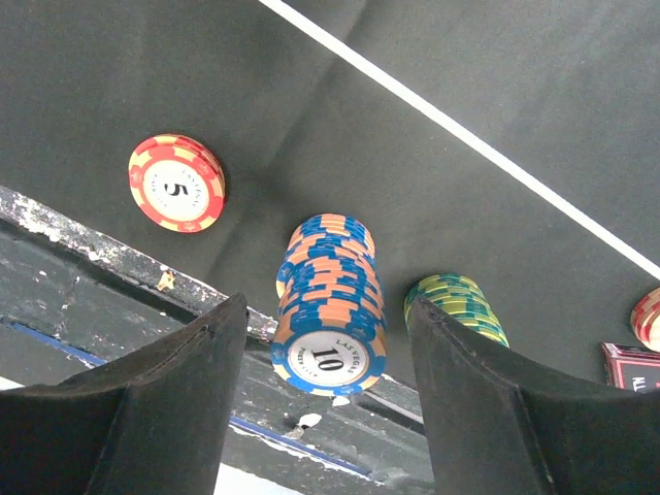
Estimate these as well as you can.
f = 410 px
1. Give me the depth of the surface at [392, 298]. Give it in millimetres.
207 mm.
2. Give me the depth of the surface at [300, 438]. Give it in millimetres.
288 mm.
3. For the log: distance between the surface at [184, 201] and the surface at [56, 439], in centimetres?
13.3 cm.
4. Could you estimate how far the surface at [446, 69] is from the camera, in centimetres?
14.6 cm.
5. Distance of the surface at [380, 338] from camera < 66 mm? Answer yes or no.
No.
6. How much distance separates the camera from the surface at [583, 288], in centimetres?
19.6 cm.
